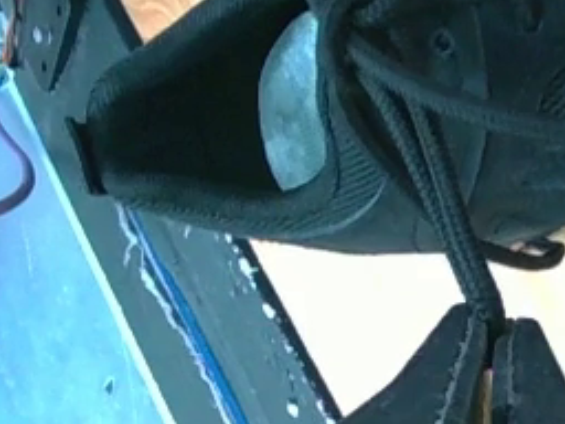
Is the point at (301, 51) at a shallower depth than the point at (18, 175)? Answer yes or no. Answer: Yes
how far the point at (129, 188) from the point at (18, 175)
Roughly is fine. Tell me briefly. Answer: 425 millimetres
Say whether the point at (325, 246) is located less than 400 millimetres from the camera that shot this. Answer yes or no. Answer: Yes
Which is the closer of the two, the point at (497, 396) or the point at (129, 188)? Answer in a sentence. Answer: The point at (497, 396) is in front.
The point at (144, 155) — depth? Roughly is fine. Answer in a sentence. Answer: Its depth is about 247 millimetres.
